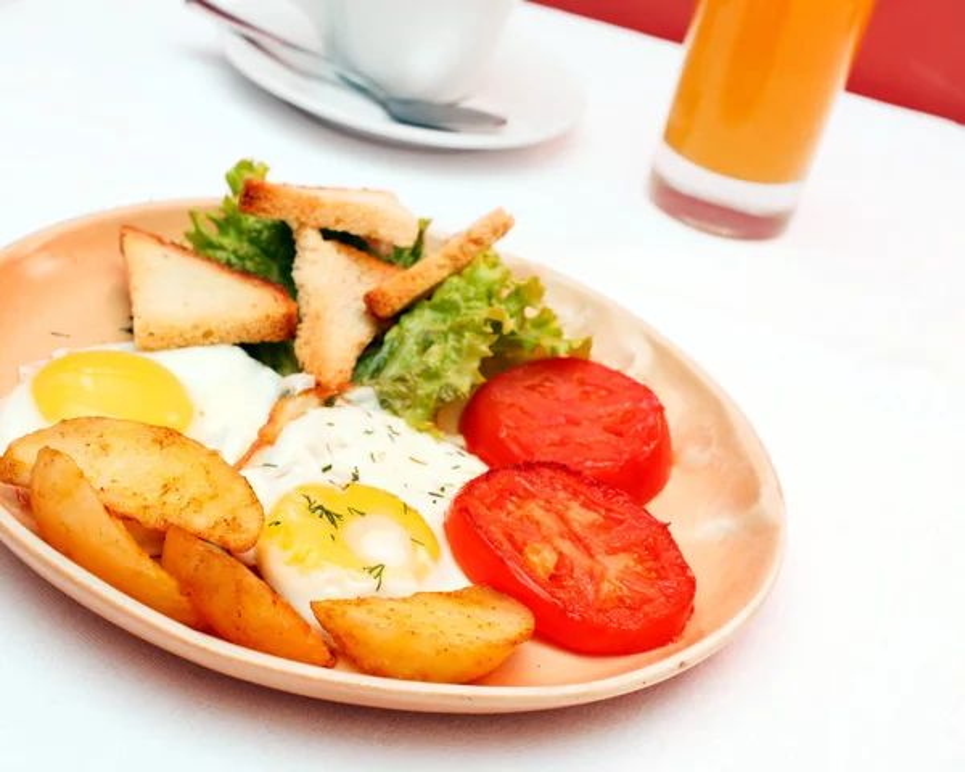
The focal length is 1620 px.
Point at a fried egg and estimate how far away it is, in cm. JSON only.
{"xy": [357, 505], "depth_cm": 47.0}
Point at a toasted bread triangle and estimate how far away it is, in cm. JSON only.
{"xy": [332, 209], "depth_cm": 57.5}
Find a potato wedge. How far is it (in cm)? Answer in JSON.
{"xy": [428, 632], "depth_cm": 41.8}
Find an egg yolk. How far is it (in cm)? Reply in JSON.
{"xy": [353, 533], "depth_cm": 45.8}
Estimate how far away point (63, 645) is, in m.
0.431
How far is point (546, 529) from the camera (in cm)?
48.4
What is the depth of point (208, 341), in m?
0.540
